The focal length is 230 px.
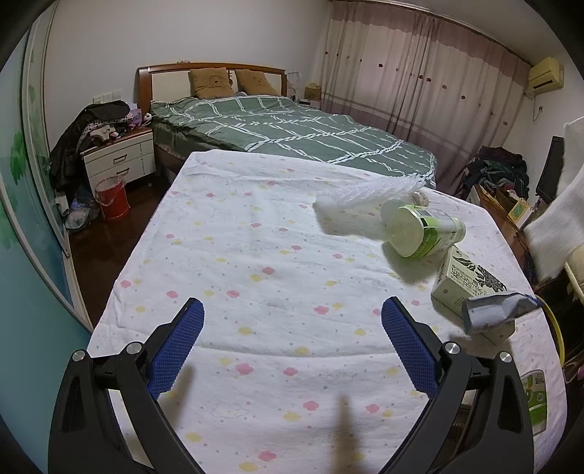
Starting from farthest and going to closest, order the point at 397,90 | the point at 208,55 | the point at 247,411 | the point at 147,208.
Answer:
the point at 397,90
the point at 208,55
the point at 147,208
the point at 247,411

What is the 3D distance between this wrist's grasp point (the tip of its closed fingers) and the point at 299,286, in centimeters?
5.5

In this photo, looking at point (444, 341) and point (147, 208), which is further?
point (147, 208)

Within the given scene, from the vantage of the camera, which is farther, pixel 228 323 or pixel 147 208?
pixel 147 208

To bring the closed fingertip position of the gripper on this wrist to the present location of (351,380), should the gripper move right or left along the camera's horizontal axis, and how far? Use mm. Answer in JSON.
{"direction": "right", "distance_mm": 42}

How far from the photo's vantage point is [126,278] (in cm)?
15.7

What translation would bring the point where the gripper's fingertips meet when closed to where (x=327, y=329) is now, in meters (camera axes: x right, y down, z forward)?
(0.029, 0.032, 0.027)

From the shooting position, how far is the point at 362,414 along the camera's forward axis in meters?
0.11

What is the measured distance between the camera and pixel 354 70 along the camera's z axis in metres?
2.38

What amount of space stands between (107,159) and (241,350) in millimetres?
1711

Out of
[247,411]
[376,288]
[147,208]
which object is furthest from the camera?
[147,208]

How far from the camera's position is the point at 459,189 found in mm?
2145

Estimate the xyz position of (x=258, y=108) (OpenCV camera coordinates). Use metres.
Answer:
(-0.288, -1.219, 1.802)

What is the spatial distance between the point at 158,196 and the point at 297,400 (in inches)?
69.65

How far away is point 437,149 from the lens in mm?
2242

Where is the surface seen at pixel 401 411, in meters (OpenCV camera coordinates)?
(0.078, 0.120, 0.108)

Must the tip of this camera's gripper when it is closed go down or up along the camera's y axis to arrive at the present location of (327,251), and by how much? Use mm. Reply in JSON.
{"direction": "up", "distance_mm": 24}

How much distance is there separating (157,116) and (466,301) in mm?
1966

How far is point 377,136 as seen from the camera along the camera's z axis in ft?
5.55

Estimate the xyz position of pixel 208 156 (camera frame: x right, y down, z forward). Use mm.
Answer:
(-128, -132, 320)

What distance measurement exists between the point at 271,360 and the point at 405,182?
0.27 meters

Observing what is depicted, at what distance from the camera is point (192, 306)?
0.10 metres

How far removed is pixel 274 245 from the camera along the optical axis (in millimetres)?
218

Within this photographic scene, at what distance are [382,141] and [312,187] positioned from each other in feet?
5.37

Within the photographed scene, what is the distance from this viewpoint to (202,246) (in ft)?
0.66

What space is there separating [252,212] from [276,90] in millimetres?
2879

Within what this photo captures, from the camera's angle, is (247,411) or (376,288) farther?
(376,288)
